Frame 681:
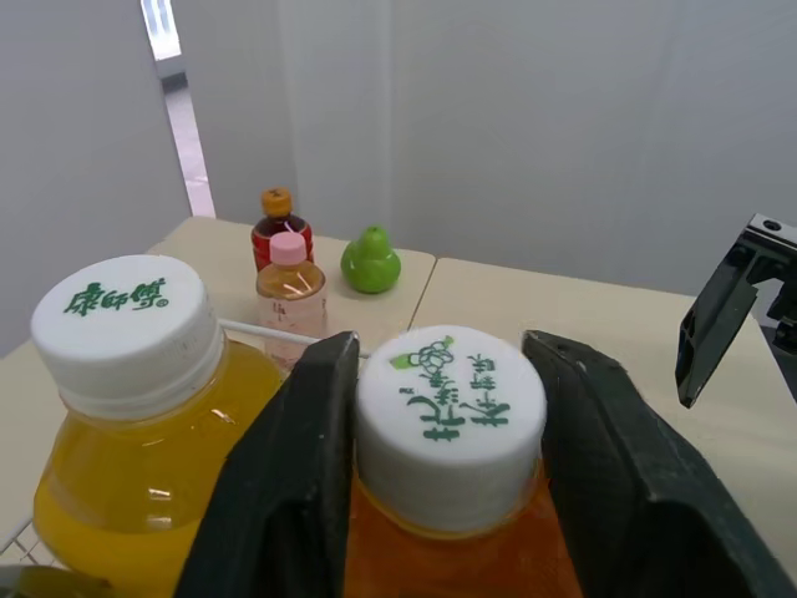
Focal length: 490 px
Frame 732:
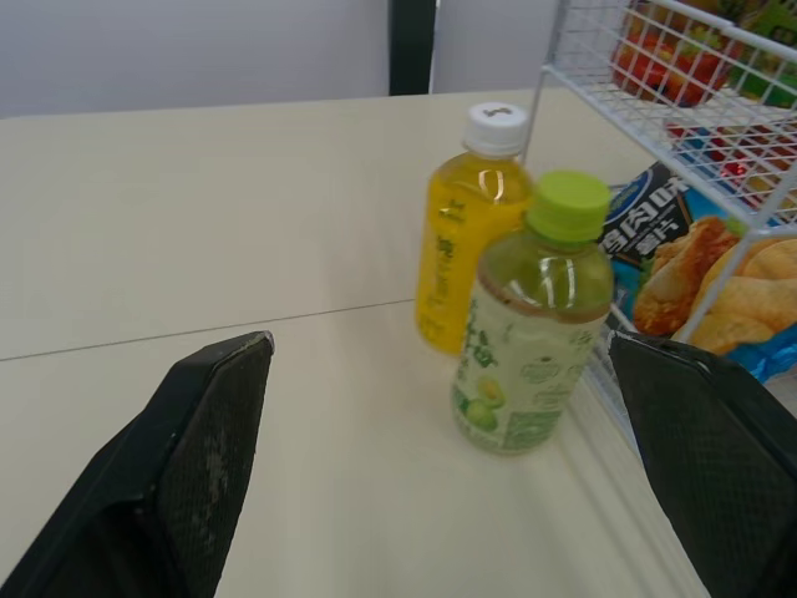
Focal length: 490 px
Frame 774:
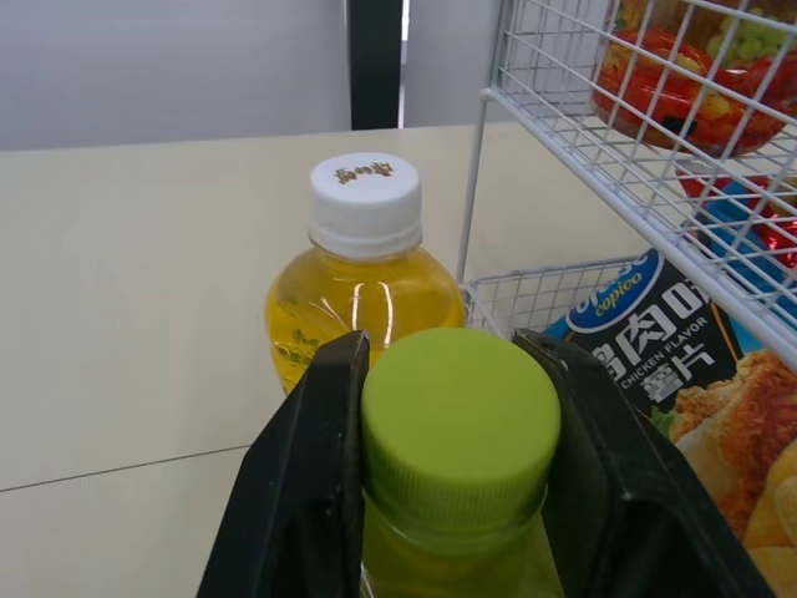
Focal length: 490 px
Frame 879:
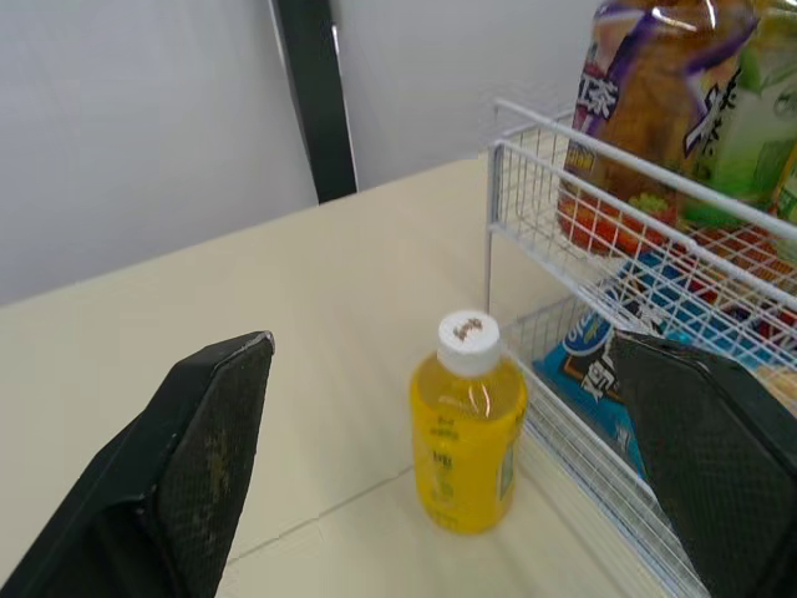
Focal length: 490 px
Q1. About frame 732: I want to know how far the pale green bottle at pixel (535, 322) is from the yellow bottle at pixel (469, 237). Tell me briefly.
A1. Just about 7.3cm.

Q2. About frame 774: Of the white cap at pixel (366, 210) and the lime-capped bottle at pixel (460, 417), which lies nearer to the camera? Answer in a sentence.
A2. The lime-capped bottle sits closer.

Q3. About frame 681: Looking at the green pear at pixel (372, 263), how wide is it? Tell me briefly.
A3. Around 6.9cm, I'd say.

